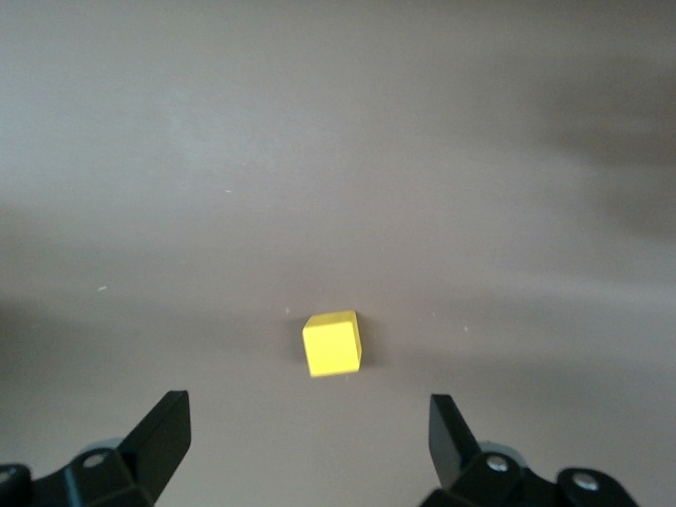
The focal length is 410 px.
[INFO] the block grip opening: 55 mm
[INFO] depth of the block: 399 mm
